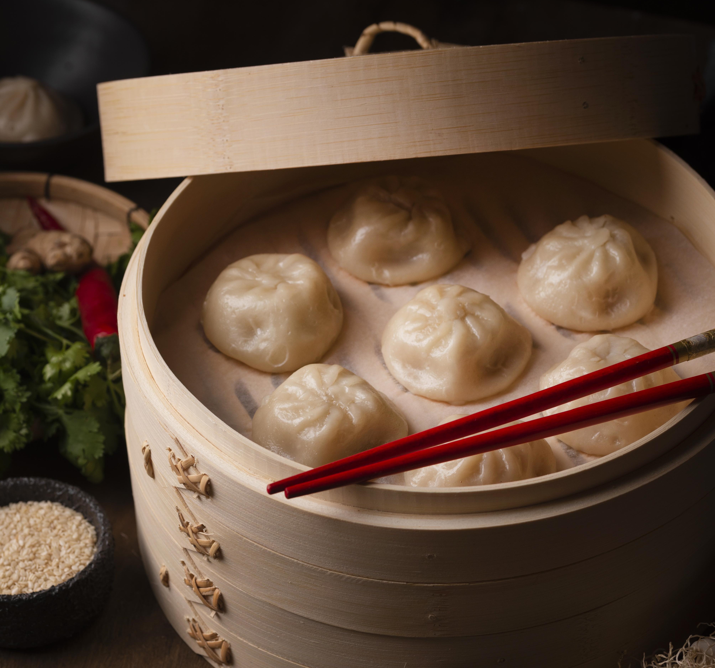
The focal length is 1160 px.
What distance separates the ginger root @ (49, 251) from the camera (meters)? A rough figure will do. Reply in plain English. The ginger root @ (49, 251) has a depth from the camera of 0.53 meters.
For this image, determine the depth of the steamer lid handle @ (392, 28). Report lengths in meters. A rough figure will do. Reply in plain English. The steamer lid handle @ (392, 28) appears at a camera distance of 0.45 meters.
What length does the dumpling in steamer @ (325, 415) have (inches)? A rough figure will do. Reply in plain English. At full length, the dumpling in steamer @ (325, 415) measures close to 2 inches.
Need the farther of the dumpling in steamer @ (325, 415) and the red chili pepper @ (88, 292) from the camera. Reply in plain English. Checking the dumpling in steamer @ (325, 415) against the red chili pepper @ (88, 292), the farther from the camera turns out to be the red chili pepper.
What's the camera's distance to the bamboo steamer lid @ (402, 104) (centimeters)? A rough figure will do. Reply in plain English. Looking through the camera, the bamboo steamer lid @ (402, 104) is about 39 centimeters away.
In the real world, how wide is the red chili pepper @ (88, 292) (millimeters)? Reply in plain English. To fit around the red chili pepper @ (88, 292), the fingers should spread 16 millimeters.
